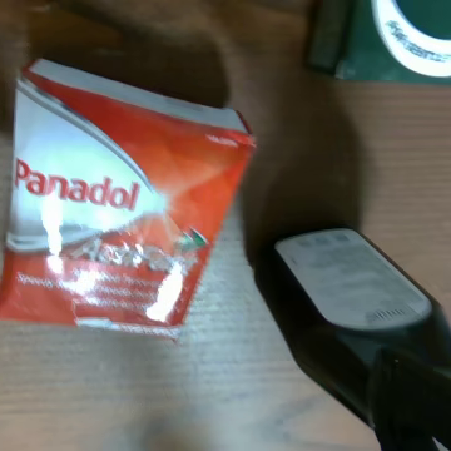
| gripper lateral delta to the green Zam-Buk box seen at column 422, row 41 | Right: 7.8 centimetres. |
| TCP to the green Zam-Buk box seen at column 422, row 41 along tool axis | 6.3 centimetres. |
